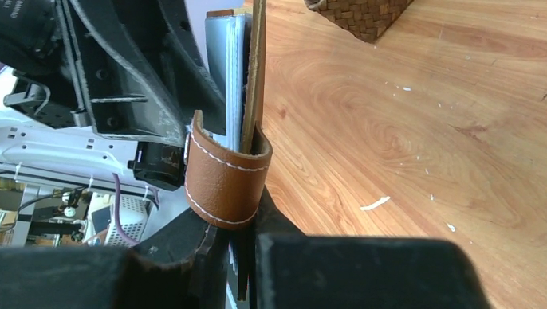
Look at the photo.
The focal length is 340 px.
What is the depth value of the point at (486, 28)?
The camera is 26.0 centimetres from the point at (486, 28).

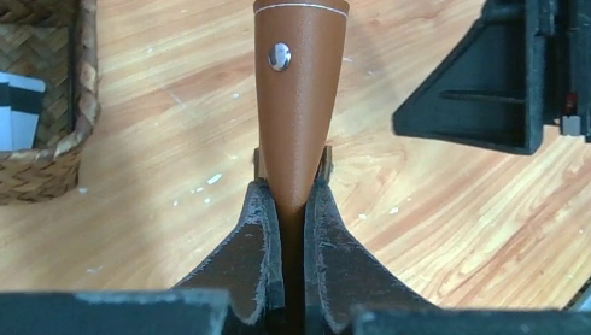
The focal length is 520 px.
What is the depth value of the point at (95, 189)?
The camera is 26.9 centimetres from the point at (95, 189).

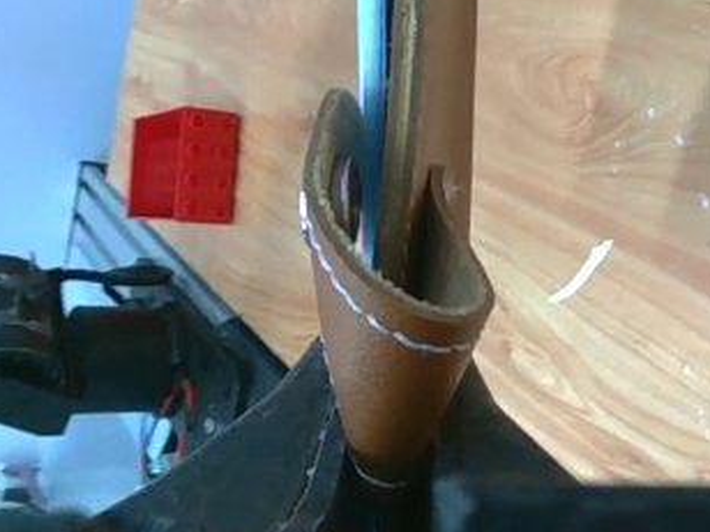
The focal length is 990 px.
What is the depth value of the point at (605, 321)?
The camera is 30.0 centimetres from the point at (605, 321).

